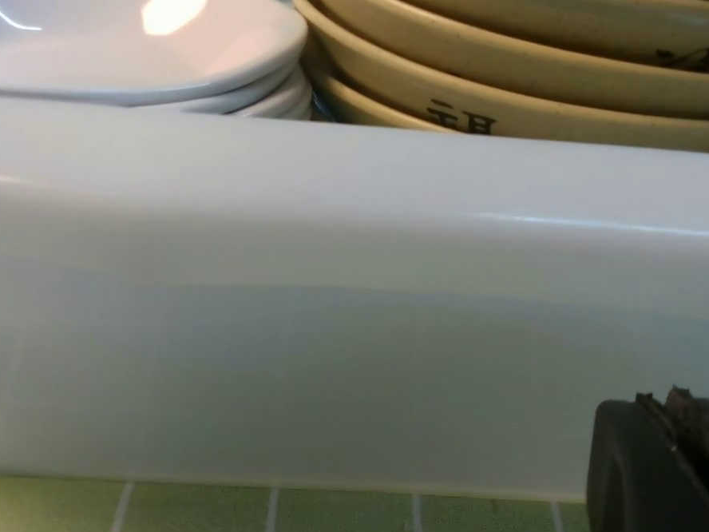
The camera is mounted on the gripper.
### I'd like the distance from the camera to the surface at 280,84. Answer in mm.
about 242 millimetres

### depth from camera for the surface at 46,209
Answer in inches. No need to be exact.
about 6 inches

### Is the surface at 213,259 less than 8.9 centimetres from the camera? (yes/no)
no

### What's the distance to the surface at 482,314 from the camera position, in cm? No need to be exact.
about 16 centimetres

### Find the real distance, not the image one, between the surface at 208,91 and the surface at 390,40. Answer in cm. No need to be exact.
about 6 centimetres

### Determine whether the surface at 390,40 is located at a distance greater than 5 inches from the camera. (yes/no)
yes

